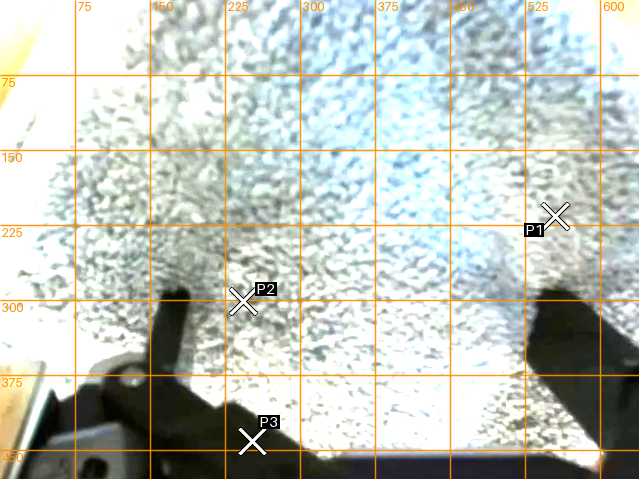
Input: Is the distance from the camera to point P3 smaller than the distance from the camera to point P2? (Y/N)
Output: Y
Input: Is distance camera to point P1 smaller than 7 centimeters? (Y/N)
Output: N
